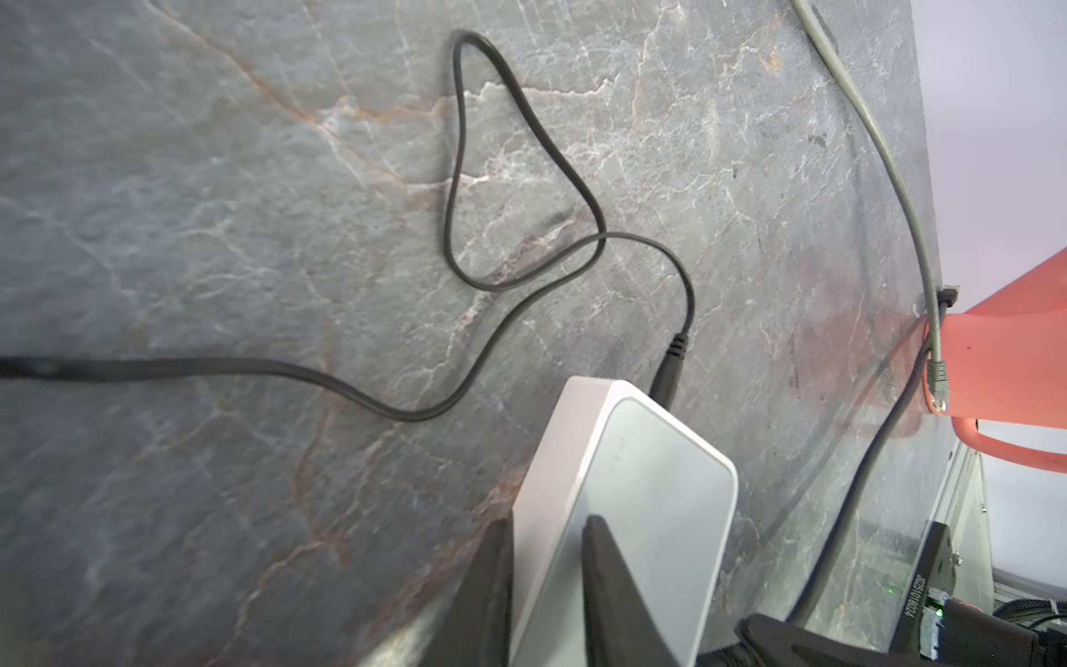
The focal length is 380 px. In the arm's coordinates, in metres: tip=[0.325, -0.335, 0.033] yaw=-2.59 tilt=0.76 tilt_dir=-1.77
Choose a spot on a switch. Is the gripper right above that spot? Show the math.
Switch: at (646, 491)
Spot straight below the gripper: (537, 545)
Error right in the picture ≈ 0.032 m
Error up in the picture ≈ 0.008 m
Picture right, in the arm's axes = (cos(yaw), sin(yaw)) = (cos(-2.59), sin(-2.59)) = (-0.852, -0.524)
Picture up, in the arm's axes = (-sin(yaw), cos(yaw)) = (0.524, -0.852)
Move = error right × picture right + error up × picture up = 0.032 × (-0.852, -0.524) + 0.008 × (0.524, -0.852) = (-0.023, -0.024) m
Goal = tip + move = (0.325, -0.335) + (-0.023, -0.024) = (0.302, -0.359) m
Distance to move = √((-0.023)² + (-0.024)²) = 0.033 m
Lined up (within 0.02 m)? 0.033 ≥ 0.02, so no
